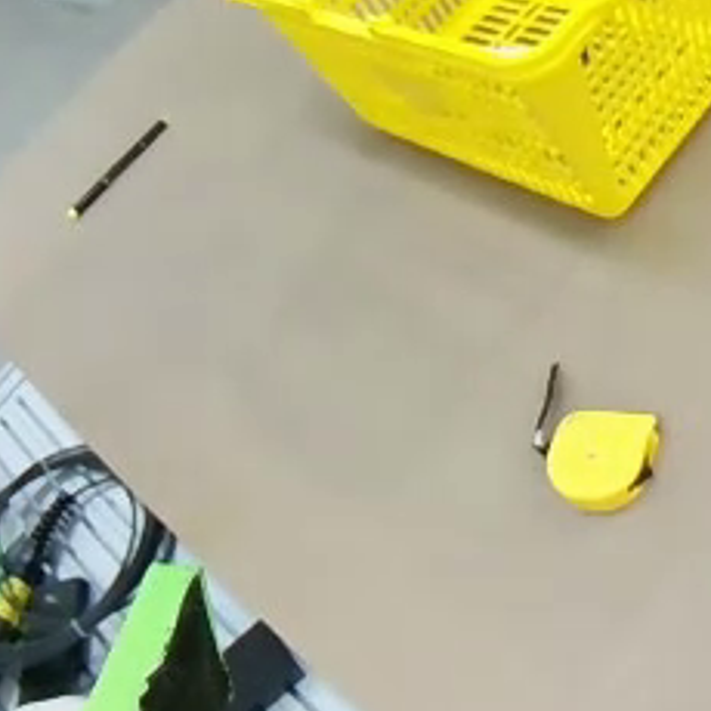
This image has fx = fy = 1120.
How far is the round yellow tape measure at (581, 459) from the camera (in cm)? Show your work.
Real span ≈ 5.7 cm
Edge pixels: (563, 496), (607, 411)
Apparent span = √((607 - 563)² + (496 - 411)²) = 96 px
Depth = focal length · real span / apparent span = 1120 · 5.7 / 96 = 66.5 cm
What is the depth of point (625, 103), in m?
0.70
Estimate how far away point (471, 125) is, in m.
0.75
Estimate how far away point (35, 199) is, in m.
1.09
